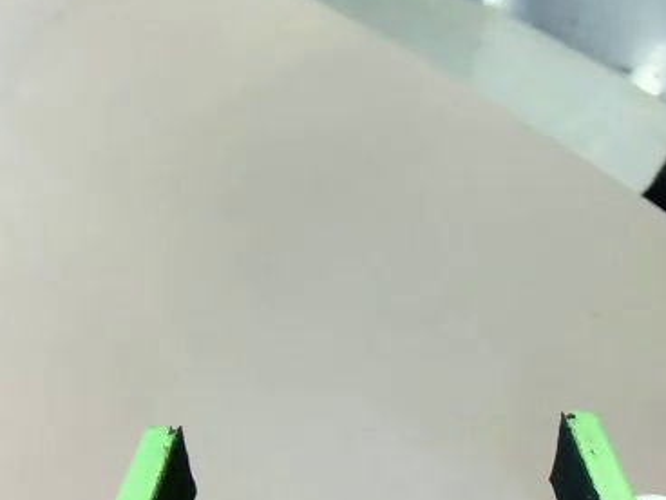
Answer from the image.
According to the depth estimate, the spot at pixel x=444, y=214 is 16.6 inches from the camera.
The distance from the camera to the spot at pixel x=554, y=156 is 17.2 inches.
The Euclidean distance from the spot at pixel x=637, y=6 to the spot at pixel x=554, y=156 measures 74.3 inches.
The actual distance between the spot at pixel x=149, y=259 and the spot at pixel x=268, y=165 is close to 4.2 inches.
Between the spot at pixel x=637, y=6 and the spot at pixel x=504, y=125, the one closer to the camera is the spot at pixel x=504, y=125.
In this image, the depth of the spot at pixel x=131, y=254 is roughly 17.1 inches.
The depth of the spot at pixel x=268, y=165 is 18.2 inches.
